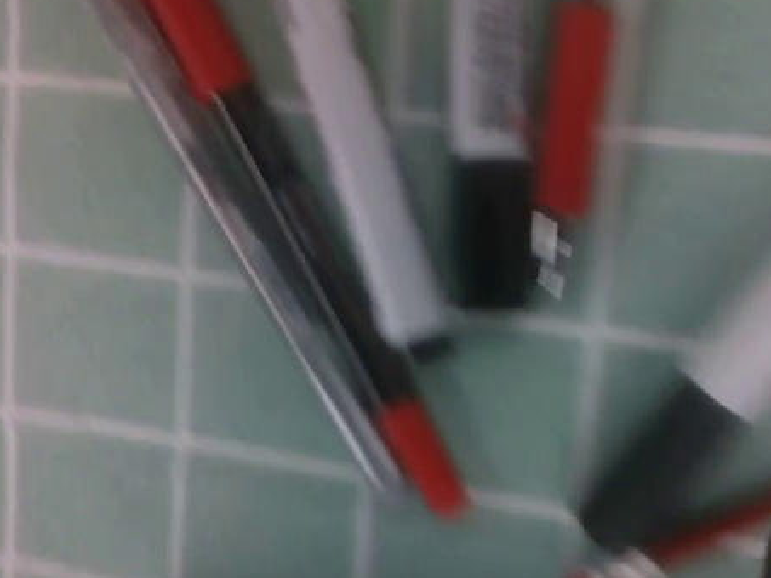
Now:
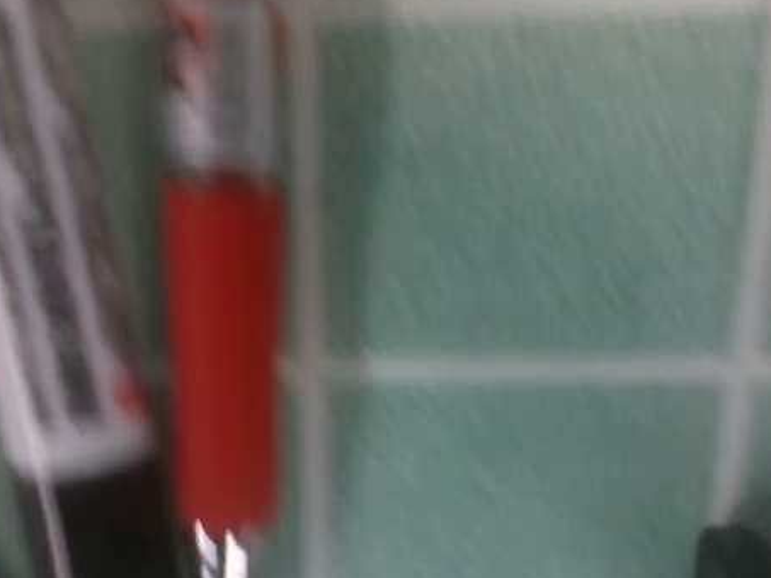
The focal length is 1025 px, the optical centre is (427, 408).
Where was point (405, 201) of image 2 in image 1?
[685, 35]
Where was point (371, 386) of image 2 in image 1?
[651, 149]
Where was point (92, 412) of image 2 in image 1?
[501, 129]
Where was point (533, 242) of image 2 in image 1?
[759, 61]
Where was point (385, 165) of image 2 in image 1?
[676, 13]
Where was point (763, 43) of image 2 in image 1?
out of view
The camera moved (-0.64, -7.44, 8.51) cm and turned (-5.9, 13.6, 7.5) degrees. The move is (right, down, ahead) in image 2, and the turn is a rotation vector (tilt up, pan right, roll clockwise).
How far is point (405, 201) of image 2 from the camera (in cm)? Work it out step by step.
In image 1: (685, 35)
Lens distortion: small
With the camera's turn undone = (685, 35) rotated by (5.9, -13.6, -7.5) degrees = (384, -94)
Shift in y = -94 − 201 = -295 px
Pixels from centre = -94 − 408 = -502 px
Depth = (focal length × move down − pixels from centre × move ahead) / shift = (1025 × (-7.44) − (-502) × 8.51) / (-295) = (-7626 − (-4272.02)) / (-295) = -3353.98 / (-295) = 11.4 cm
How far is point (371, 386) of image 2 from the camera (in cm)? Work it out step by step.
In image 1: (651, 149)
Lens distortion: small
With the camera's turn undone = (651, 149) rotated by (5.9, -13.6, -7.5) degrees = (365, 28)
Shift in y = 28 − 386 = -358 px
Pixels from centre = 28 − 408 = -380 px
Depth = (focal length × move down − pixels from centre × move ahead) / shift = (1025 × (-7.44) − (-380) × 8.51) / (-358) = (-7626 − (-3233.8)) / (-358) = -4392.2 / (-358) = 12.3 cm
